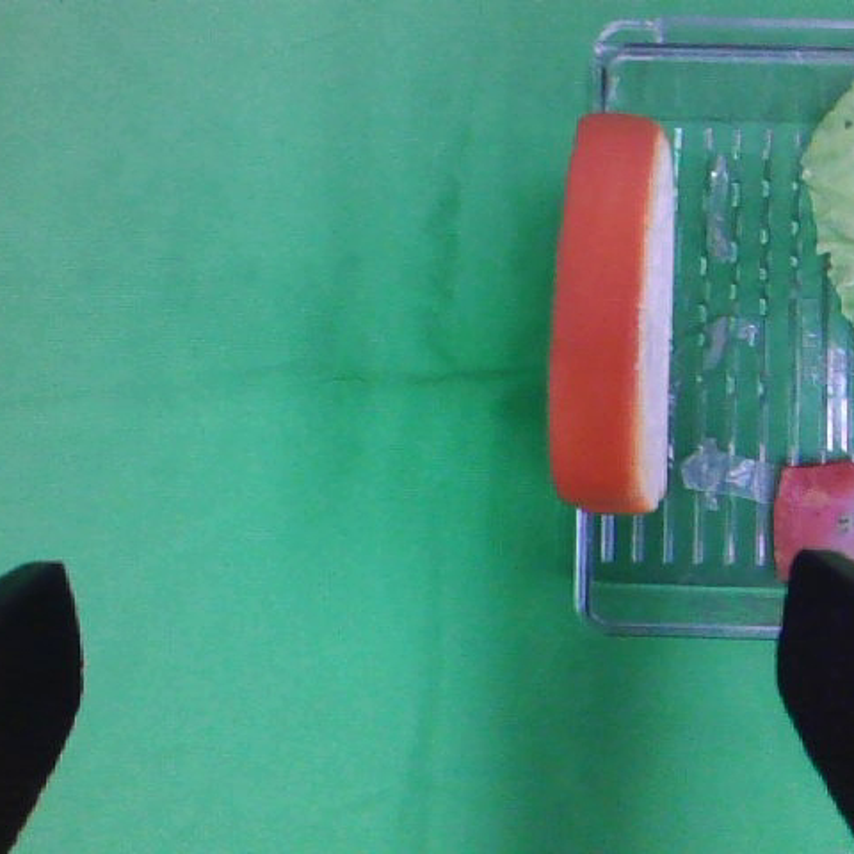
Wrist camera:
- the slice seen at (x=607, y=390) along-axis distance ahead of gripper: 82 mm
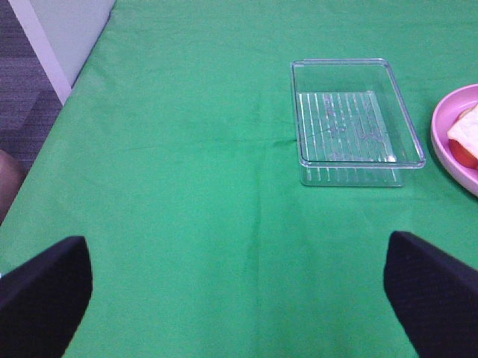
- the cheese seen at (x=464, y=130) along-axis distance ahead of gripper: 337 mm
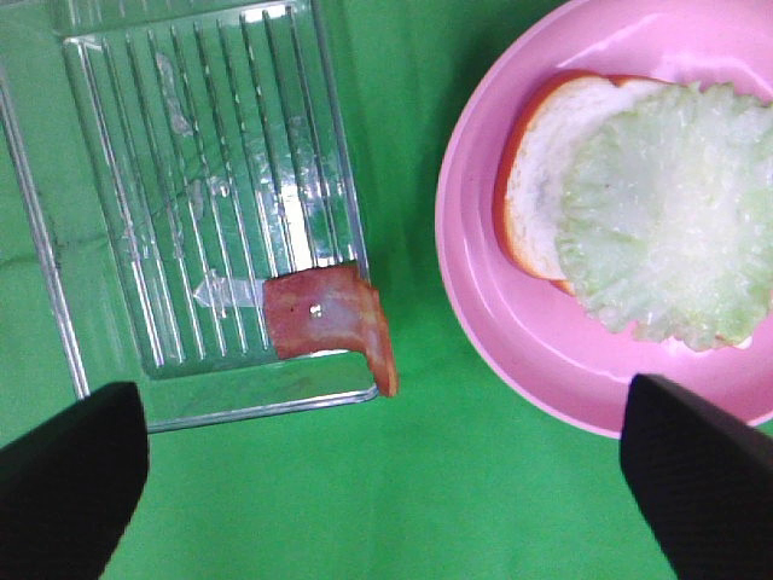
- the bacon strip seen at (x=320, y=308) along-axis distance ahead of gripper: 169 mm
